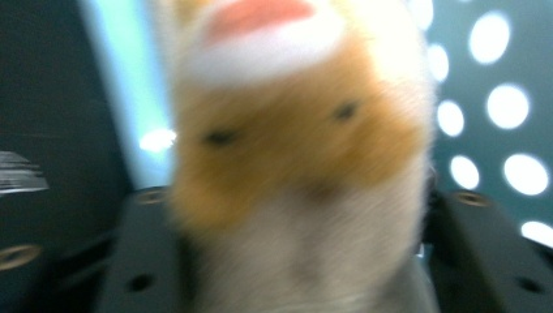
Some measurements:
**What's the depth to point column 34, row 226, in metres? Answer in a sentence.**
Point column 34, row 226 lies at roughly 0.080 m from the camera.

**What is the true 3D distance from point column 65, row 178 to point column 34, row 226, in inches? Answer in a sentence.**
The estimated distance from point column 34, row 226 to point column 65, row 178 is 0.6 in.

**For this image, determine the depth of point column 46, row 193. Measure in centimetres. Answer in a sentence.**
Along the camera's viewing axis, point column 46, row 193 is 8.2 cm out.

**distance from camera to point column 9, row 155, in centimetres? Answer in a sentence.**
From the viewpoint of this photo, point column 9, row 155 is 7.8 cm away.

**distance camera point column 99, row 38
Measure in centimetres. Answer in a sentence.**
In this image, the depth of point column 99, row 38 is roughly 10.7 cm.

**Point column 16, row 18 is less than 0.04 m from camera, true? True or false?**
false

